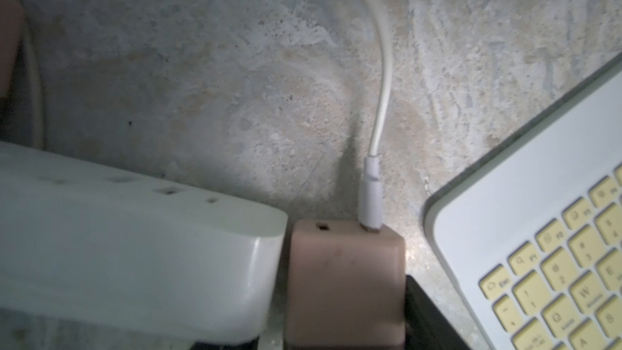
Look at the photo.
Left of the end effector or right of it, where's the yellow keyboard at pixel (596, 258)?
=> Right.
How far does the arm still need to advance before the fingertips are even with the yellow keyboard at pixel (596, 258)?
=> Around 15 mm.
